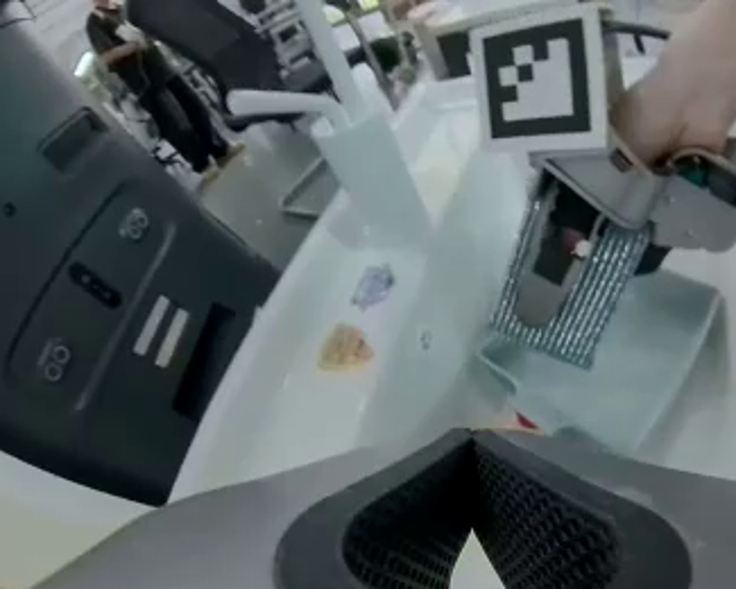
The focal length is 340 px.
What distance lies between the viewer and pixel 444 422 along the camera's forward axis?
0.280 metres

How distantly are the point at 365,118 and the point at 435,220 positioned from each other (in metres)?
0.106

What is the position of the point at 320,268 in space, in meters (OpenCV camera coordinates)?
(-0.041, -0.022, 0.300)

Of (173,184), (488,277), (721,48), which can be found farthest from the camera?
(173,184)

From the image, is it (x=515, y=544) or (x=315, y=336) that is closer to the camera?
(x=515, y=544)

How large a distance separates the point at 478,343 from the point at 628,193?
0.775ft

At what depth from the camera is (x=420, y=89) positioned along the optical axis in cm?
42.1

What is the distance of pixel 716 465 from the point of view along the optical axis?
5.79 inches

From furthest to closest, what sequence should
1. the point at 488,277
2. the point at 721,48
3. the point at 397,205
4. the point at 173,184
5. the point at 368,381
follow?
the point at 173,184
the point at 488,277
the point at 397,205
the point at 368,381
the point at 721,48

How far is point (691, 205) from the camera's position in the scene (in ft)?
0.362

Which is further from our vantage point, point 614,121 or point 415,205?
point 415,205

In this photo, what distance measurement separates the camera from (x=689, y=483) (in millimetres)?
52

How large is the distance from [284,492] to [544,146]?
15.9 centimetres

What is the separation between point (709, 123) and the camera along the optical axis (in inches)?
3.73

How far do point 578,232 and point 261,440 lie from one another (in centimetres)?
25.1

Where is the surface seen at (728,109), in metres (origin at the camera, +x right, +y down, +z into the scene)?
(0.159, -0.084, 0.086)

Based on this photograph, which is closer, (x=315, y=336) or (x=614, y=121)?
(x=614, y=121)

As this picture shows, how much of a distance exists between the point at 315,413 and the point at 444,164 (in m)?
0.262

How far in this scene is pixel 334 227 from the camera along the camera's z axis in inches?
12.40

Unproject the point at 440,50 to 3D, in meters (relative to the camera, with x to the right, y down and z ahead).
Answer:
(0.175, -0.702, 0.828)

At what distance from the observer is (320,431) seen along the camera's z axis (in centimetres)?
23.0

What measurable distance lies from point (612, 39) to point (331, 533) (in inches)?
8.26

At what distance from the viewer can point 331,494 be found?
0.077 metres
